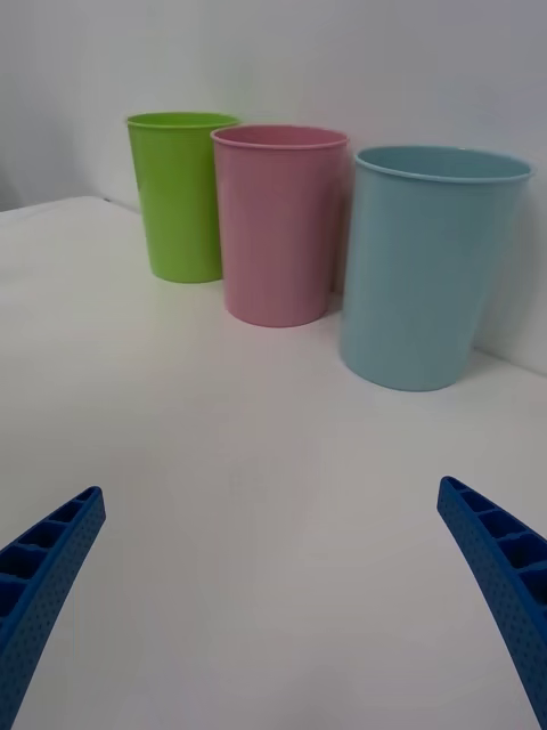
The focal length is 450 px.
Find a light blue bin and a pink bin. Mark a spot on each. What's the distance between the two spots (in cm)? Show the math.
Light blue bin: at (434, 268), depth: about 40.4 cm
Pink bin: at (278, 222), depth: about 51.1 cm
Gap across the image: about 15.8 cm
Depth gap = 51.1 - 40.4 = 10.7 cm
Straight-line distance = sqrt(gap across the image^2 + depth gap^2) = sqrt(15.8^2 + 10.7^2) = 19.1 cm
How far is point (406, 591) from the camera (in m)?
0.305
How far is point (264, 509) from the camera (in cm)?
35.8
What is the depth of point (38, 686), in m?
0.255
